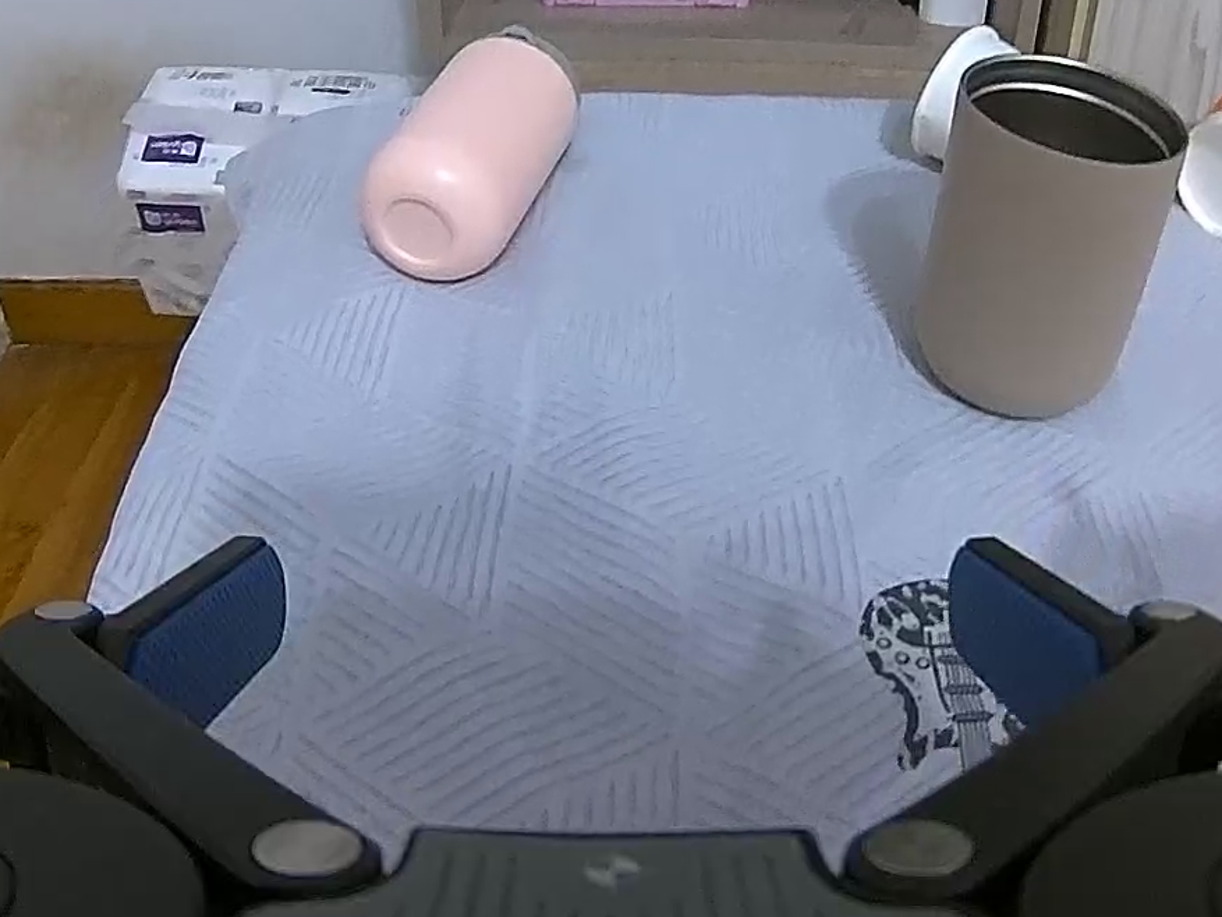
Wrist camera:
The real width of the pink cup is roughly 59 mm.
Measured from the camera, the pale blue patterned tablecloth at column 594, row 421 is 328 mm away.
